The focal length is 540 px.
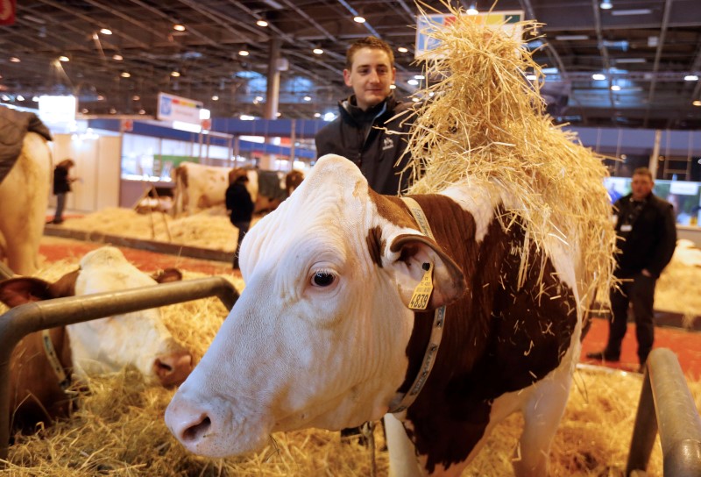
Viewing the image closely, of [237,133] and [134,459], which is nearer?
[134,459]

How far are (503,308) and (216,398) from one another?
0.92 meters

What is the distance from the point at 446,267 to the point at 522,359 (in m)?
0.62

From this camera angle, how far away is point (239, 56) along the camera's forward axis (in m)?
16.0

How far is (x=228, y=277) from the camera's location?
447cm

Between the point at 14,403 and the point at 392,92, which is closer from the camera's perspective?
the point at 14,403

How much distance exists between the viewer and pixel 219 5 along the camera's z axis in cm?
1200

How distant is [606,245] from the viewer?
86.9 inches

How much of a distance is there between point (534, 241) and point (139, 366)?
5.42ft

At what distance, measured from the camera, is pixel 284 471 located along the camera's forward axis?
2059 millimetres

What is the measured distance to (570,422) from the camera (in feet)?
9.48

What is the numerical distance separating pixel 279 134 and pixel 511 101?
13.5 metres

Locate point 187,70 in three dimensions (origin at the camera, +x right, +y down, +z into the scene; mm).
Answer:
(-5297, -5468, 17469)

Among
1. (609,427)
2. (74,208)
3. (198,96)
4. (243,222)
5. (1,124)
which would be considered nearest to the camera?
(609,427)

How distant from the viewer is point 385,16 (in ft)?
36.0

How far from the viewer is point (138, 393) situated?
7.34 feet

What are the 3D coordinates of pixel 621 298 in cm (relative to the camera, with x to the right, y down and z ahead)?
(267, 59, 528)

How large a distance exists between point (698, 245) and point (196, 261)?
372 inches

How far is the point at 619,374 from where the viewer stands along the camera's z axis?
3.66m

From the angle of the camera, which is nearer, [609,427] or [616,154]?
[609,427]

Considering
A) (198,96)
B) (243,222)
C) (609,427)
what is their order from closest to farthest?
1. (609,427)
2. (243,222)
3. (198,96)

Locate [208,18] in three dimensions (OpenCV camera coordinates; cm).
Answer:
(-337, -523, 1277)

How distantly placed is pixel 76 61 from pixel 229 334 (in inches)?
605
